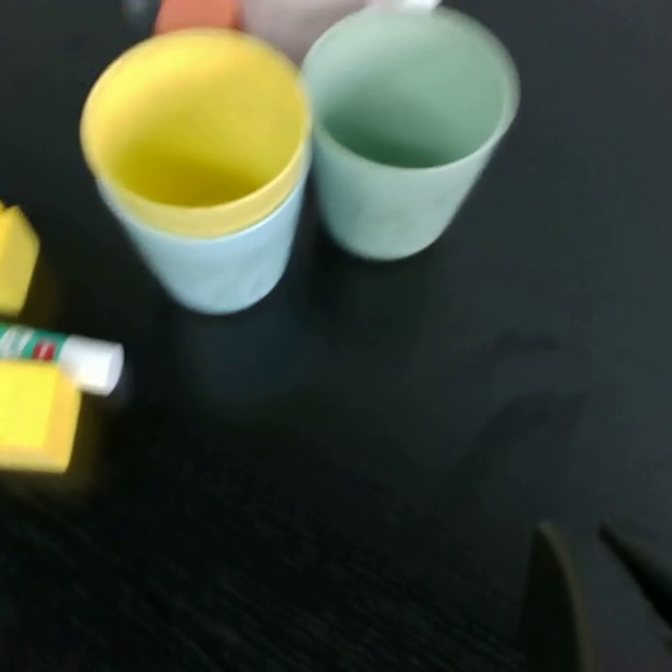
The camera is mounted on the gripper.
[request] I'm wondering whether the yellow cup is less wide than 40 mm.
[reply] no
